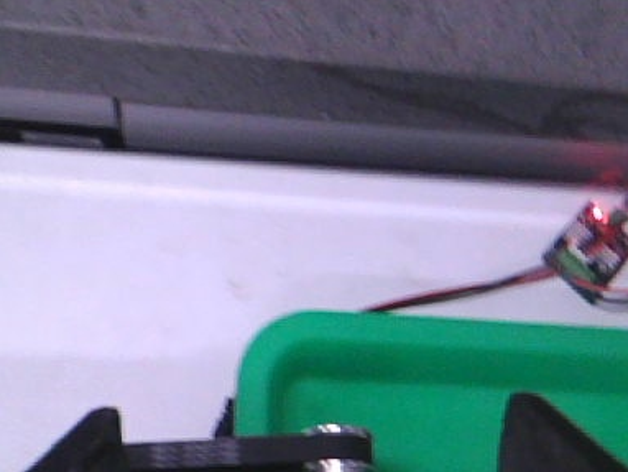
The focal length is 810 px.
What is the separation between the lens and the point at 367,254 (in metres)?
0.41

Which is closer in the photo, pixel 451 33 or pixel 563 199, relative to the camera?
pixel 451 33

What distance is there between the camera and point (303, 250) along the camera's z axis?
0.41m

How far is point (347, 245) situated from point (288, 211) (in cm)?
3.6

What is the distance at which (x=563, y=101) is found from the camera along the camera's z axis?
375 mm

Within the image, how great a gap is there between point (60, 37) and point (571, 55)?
0.742 ft

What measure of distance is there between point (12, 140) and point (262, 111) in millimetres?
137

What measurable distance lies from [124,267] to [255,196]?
7.8 cm

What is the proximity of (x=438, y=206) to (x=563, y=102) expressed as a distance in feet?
0.29

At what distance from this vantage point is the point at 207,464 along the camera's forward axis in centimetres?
29.0

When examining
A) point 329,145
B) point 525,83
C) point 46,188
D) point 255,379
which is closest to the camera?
point 255,379

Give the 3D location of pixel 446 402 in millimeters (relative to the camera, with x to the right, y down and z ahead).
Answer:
(62, 78, 379)

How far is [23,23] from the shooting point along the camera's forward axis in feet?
1.09

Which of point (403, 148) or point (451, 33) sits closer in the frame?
point (451, 33)

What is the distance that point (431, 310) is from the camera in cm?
40.1

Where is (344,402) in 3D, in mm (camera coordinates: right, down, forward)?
(14, 76, 371)

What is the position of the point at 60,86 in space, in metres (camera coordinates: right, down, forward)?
(-0.113, -0.067, 0.362)

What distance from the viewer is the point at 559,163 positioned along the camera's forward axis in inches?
17.53

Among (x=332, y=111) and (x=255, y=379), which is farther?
(x=332, y=111)

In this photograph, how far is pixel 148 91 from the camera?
1.195 ft

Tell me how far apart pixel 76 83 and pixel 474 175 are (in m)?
0.22

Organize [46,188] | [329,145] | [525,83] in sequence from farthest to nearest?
[329,145], [46,188], [525,83]

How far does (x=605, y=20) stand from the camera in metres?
0.39
